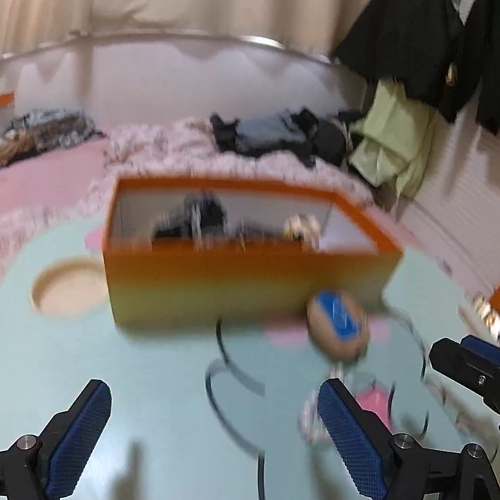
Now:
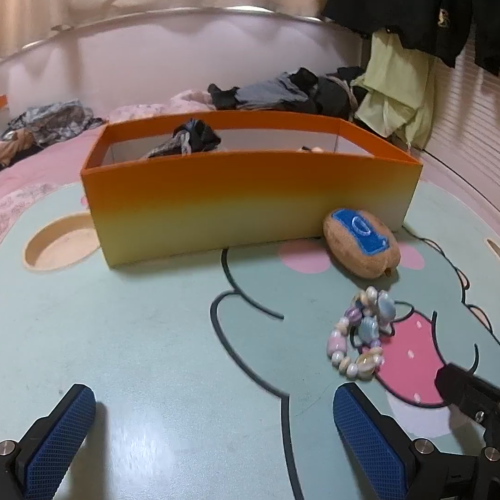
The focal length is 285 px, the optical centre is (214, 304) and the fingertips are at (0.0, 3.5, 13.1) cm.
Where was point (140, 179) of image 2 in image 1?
[154, 264]
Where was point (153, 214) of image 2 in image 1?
[162, 291]
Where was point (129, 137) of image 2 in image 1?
[140, 193]
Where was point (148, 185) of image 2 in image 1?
[160, 269]
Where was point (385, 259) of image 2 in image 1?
[356, 348]
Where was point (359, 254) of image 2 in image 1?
[334, 339]
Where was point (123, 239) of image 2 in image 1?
[132, 306]
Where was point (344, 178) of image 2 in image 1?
[329, 266]
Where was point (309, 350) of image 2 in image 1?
[283, 418]
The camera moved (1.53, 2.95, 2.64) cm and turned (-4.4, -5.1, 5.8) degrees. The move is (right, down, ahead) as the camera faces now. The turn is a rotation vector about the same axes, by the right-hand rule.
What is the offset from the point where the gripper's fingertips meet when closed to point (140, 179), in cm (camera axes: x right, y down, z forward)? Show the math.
Same point in image 1: (154, 264)
Lens distortion: too large to triangulate
Estimated depth ≈ 13.3 cm
Right of the camera ≈ -3.8 cm
Down from the camera ≈ -6.4 cm
From the fingertips = (right, down, depth) - fingertips = (-3.8, -6.4, 13.3) - (0.0, 3.5, 13.1) = (-3.8, -9.9, 0.2) cm
Between the fingers? no
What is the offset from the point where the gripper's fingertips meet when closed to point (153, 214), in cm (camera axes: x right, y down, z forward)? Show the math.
Same point in image 1: (162, 291)
Lens distortion: too large to triangulate
Estimated depth ≈ 15.0 cm
Right of the camera ≈ -3.4 cm
Down from the camera ≈ -5.0 cm
From the fingertips = (right, down, depth) - fingertips = (-3.4, -5.0, 15.0) - (0.0, 3.5, 13.1) = (-3.4, -8.5, 1.9) cm
Between the fingers? no
